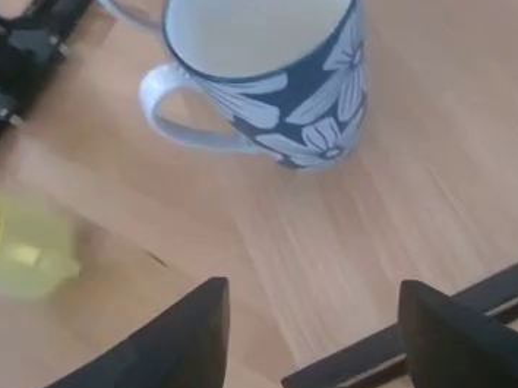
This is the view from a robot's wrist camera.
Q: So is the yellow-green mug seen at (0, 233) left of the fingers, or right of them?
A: left
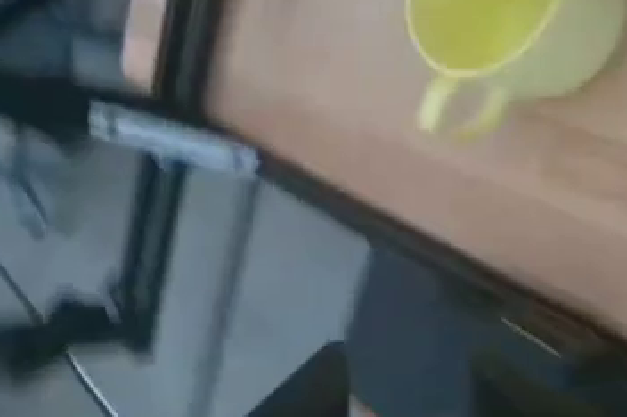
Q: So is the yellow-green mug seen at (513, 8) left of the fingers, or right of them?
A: right
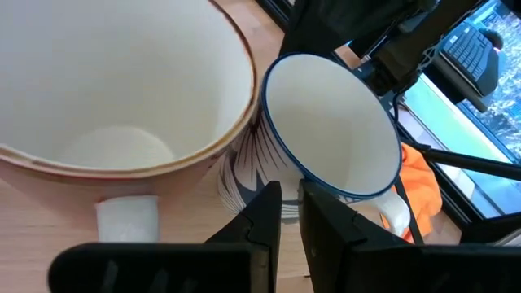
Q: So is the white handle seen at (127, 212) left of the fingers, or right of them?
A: left
